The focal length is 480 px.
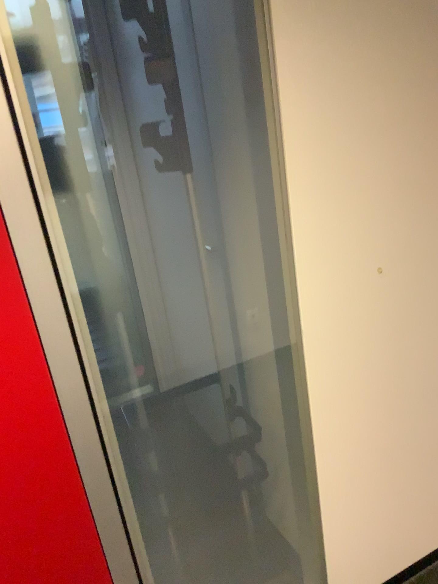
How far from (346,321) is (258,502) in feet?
3.66

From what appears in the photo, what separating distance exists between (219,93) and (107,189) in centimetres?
129

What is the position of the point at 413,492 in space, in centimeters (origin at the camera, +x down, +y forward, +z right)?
(60, 141, 57)

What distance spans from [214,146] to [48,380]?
0.81 meters

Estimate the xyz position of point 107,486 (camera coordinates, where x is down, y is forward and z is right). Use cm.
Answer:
(40, 97, -22)

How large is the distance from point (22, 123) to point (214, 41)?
2.16ft

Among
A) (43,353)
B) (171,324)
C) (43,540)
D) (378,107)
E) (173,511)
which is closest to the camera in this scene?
(43,353)

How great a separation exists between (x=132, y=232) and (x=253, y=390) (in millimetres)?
1235

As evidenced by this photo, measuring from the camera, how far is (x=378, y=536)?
4.58 ft

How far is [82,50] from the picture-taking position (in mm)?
2305

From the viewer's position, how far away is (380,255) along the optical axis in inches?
45.1

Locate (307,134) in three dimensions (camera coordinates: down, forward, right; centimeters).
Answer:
(-31, 98, 18)

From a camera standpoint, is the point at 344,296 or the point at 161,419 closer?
the point at 344,296

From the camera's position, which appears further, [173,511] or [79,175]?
[173,511]

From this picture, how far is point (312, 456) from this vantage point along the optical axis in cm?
120

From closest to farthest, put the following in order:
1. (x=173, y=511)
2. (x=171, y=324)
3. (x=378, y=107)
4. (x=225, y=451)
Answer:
(x=378, y=107) → (x=173, y=511) → (x=225, y=451) → (x=171, y=324)

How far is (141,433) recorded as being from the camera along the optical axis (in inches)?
95.9

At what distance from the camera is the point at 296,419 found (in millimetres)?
1191

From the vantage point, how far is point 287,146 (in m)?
0.97

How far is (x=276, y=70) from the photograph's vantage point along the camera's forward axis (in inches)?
36.2

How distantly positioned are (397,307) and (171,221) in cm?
114

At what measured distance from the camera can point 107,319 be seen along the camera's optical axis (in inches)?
44.5

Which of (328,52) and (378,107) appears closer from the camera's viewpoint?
(328,52)
